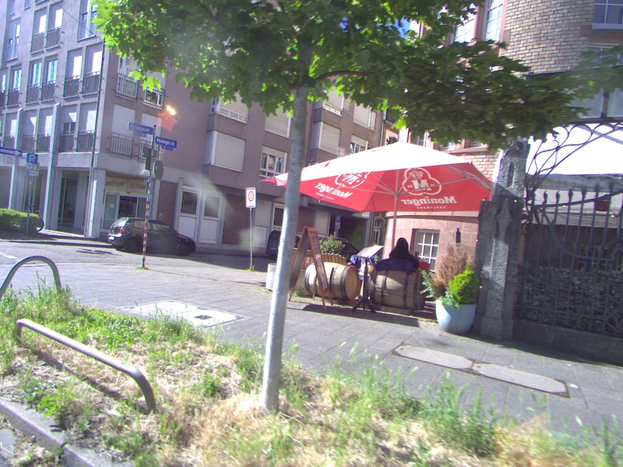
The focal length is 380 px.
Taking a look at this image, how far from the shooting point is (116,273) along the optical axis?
9592 millimetres

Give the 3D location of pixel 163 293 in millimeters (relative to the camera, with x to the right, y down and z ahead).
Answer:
(-2742, 1070, 6991)

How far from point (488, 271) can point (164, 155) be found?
737 inches

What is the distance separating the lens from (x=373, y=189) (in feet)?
32.1

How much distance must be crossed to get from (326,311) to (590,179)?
413cm

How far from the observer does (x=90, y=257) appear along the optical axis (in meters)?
12.7

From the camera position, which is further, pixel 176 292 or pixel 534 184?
pixel 176 292

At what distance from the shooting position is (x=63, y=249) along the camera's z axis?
45.5 ft

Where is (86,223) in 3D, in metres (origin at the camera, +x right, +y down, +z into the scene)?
(-10.84, -0.44, 18.07)

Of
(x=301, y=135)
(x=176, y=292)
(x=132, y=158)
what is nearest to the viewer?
(x=301, y=135)

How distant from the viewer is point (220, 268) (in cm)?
1477

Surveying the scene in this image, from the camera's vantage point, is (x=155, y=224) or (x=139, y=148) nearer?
(x=155, y=224)

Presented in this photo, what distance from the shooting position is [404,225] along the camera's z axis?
11537 millimetres

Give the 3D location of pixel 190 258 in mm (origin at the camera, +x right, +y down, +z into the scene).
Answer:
(-5353, 1087, 16680)

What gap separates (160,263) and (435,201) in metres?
9.43

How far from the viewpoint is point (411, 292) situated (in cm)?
659

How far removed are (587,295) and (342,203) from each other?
5.63 m

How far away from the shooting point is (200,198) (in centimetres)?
2229

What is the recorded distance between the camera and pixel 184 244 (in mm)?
17790

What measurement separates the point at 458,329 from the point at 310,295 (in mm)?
3352

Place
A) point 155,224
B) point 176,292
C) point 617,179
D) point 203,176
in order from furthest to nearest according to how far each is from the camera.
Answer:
1. point 203,176
2. point 155,224
3. point 176,292
4. point 617,179

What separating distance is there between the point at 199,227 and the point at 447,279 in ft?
61.6

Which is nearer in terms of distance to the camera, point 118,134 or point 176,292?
point 176,292
